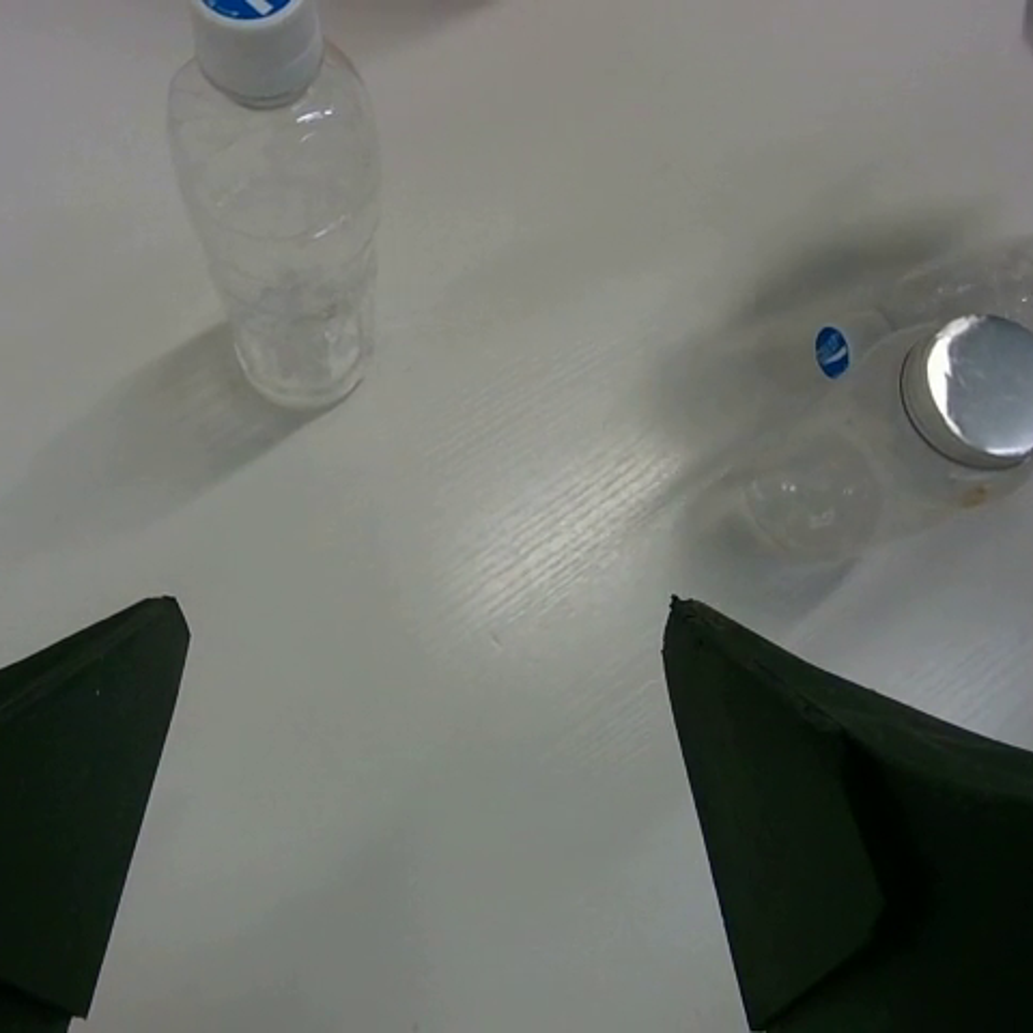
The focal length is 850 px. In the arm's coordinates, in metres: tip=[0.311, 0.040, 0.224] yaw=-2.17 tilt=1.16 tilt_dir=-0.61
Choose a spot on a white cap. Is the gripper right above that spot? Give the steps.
White cap: pixel (261, 48)
Where the gripper would land: (421, 707)
Gap right in the picture: about -0.037 m
Gap up in the picture: about 0.138 m
Picture right, in the arm's axes = (cos(yaw), sin(yaw)) = (cos(-2.17), sin(-2.17)) = (-0.564, -0.826)
Picture up, in the arm's axes = (-sin(yaw), cos(yaw)) = (0.826, -0.564)
Move = gap right * picture right + gap up * picture up = -0.037 * (-0.564, -0.826) + 0.138 * (0.826, -0.564) = (0.135, -0.047) m
New position = tip + move = (0.311, 0.040) + (0.135, -0.047) = (0.446, -0.007) m
Distance to move = sqrt(0.135^2 + (-0.047)^2) = 0.143 m
Lined up (within 0.02 m)? 0.143 >= 0.02, so no
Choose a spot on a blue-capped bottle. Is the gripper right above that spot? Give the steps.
Blue-capped bottle: pixel (270, 117)
Where the gripper would land: (421, 707)
Gap right in the picture: about -0.038 m
Gap up in the picture: about 0.136 m
Picture right, in the arm's axes = (cos(yaw), sin(yaw)) = (cos(-2.17), sin(-2.17)) = (-0.564, -0.826)
Picture up, in the arm's axes = (-sin(yaw), cos(yaw)) = (0.826, -0.564)
Move = gap right * picture right + gap up * picture up = -0.038 * (-0.564, -0.826) + 0.136 * (0.826, -0.564) = (0.134, -0.045) m
New position = tip + move = (0.311, 0.040) + (0.134, -0.045) = (0.445, -0.005) m
Distance to move = sqrt(0.134^2 + (-0.045)^2) = 0.141 m
Lined up (within 0.02 m)? 0.141 >= 0.02, so no
